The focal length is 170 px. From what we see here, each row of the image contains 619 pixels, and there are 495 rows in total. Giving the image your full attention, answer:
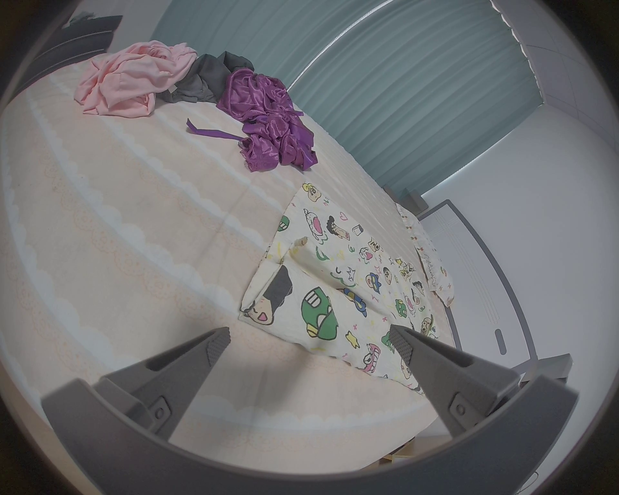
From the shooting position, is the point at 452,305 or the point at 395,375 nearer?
the point at 395,375

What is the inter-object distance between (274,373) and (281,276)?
0.08 m

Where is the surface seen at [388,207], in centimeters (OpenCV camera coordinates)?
(50.2, -25.2, 96.9)

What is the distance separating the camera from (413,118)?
1.05 meters

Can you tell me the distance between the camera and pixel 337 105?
1076 millimetres

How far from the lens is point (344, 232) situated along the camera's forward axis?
1.051ft

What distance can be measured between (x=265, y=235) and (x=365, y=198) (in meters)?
0.56

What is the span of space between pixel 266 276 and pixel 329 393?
5.28 inches

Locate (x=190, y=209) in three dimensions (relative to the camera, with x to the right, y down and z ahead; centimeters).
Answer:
(-11.4, -3.7, 13.9)

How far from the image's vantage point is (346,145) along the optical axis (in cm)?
131.9

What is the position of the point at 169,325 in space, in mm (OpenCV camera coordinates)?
(-93, 52, 85)

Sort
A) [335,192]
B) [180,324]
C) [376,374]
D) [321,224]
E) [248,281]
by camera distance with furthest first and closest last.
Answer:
[335,192] > [321,224] > [376,374] > [248,281] > [180,324]

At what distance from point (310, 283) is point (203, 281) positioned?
0.09 m

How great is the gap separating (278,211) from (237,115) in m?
0.27

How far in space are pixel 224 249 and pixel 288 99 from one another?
1.474 ft

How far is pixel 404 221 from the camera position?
1070 millimetres

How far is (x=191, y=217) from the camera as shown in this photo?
0.14m

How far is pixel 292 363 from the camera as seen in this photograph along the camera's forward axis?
0.422 feet

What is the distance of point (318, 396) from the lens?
0.12 metres

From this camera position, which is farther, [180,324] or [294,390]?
[294,390]

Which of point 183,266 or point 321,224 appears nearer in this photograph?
point 183,266

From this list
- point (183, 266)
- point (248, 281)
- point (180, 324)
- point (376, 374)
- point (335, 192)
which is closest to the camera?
point (180, 324)

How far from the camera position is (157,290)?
91 millimetres
